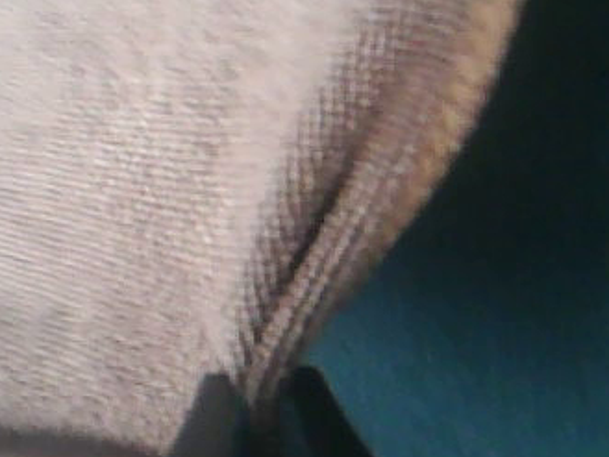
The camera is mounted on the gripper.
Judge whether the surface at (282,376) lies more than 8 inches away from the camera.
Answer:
No.
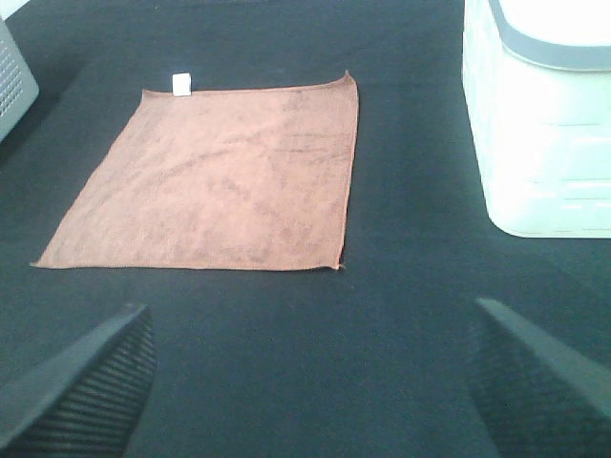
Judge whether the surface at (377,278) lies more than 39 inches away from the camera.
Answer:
No.
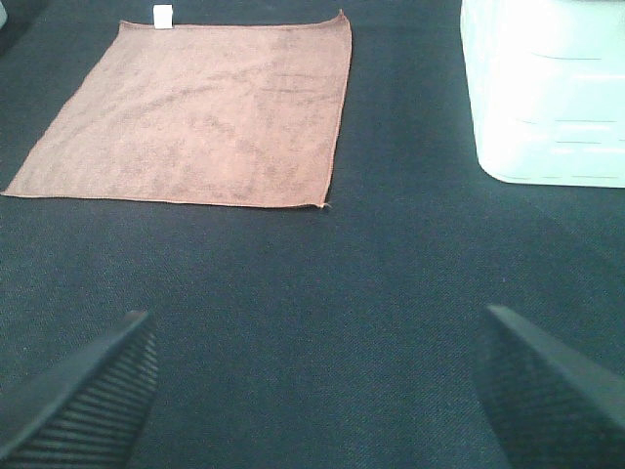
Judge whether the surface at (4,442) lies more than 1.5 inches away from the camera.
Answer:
Yes.
